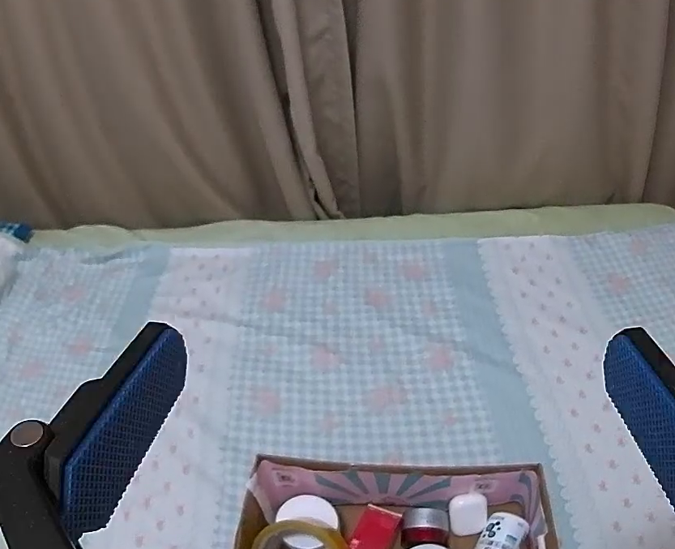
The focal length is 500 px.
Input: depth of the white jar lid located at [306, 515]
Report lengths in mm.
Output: 498 millimetres
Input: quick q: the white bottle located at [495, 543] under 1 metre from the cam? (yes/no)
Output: yes
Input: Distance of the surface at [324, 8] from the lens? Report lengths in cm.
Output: 80.3 centimetres
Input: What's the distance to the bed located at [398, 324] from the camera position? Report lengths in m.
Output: 0.775 metres
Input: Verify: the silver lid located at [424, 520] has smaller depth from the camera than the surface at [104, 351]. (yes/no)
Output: yes
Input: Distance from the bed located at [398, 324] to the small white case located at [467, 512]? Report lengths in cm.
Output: 33.8 centimetres
